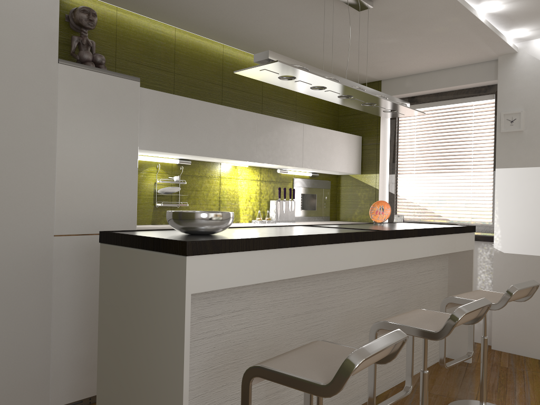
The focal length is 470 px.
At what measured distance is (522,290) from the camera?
2.74 metres

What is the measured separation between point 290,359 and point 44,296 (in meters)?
1.70

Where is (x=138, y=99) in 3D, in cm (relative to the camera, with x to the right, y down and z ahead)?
(-86, -68, 307)

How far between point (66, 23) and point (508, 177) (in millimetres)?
3785

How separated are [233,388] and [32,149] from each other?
5.52 ft

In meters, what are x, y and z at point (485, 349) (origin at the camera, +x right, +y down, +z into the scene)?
(1.32, 0.90, 2.87)

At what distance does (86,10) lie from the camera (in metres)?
3.08

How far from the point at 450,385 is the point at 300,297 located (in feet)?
5.30

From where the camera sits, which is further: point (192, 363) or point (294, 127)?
point (294, 127)

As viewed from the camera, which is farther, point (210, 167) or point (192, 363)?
point (210, 167)

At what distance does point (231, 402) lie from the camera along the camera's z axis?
2169 millimetres

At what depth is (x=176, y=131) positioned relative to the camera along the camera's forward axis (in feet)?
11.4

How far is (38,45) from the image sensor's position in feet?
8.55

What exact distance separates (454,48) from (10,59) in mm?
3427

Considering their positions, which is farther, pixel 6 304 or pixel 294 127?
pixel 294 127

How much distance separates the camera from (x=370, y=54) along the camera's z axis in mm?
4278

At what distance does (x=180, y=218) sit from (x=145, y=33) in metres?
2.18

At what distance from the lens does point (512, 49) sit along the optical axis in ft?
13.3

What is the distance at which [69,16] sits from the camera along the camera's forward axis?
10.2ft

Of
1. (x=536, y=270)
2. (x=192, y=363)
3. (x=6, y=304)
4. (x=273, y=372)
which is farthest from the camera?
(x=536, y=270)

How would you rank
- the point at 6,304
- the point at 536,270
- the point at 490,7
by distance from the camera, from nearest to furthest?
the point at 6,304, the point at 490,7, the point at 536,270

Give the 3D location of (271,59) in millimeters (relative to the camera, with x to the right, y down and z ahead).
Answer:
(7, -747, 2451)

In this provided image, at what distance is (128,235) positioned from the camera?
6.51 feet
